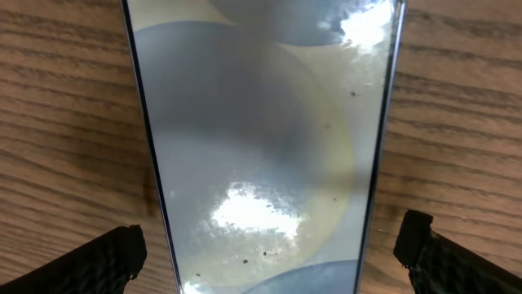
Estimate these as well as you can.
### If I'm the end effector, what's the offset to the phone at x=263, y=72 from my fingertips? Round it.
0 in right / 2 in up / 0 in forward.

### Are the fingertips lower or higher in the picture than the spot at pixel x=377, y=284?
Higher.

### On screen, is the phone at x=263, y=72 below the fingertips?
No.

